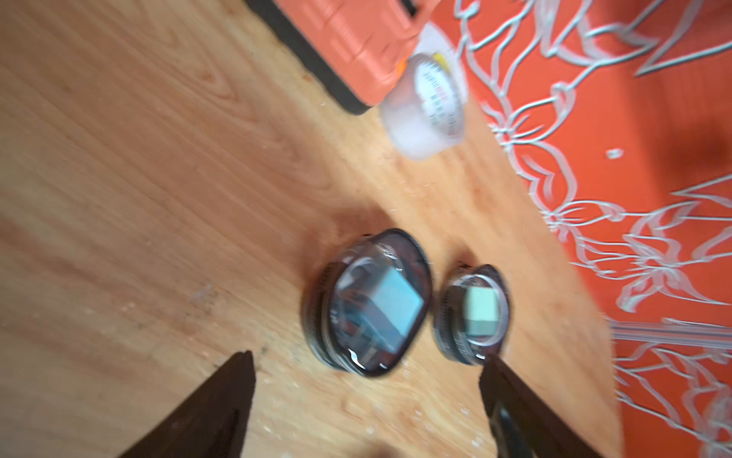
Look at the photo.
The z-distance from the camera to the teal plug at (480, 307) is 26.7 centimetres.
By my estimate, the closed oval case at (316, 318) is 16.6 centimetres from the camera.
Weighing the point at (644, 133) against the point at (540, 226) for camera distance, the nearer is the point at (644, 133).
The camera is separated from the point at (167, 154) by 14.6 centimetres.
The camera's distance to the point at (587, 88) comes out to 37.6 centimetres.
